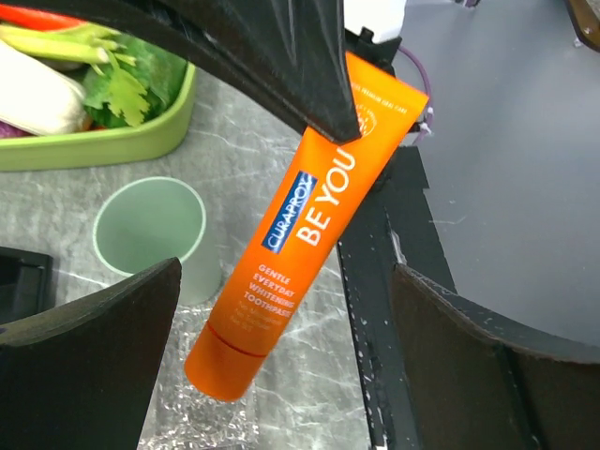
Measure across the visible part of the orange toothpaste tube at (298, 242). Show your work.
Physical size ~ 14.5 cm
Edges: (215, 398), (388, 75)
Size in the image = sqrt((388 - 215)**2 + (398 - 75)**2) = 366 px
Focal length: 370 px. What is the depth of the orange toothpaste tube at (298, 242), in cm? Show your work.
Distance from the camera = focal length * physical size / size in the image = 370 * 14.5 / 366 = 14.7 cm
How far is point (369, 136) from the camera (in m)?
0.147
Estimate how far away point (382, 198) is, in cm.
44.3
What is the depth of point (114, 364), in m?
0.097
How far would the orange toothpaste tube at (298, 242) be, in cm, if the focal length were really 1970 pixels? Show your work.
Distance from the camera = focal length * physical size / size in the image = 1970 * 14.5 / 366 = 78.0 cm
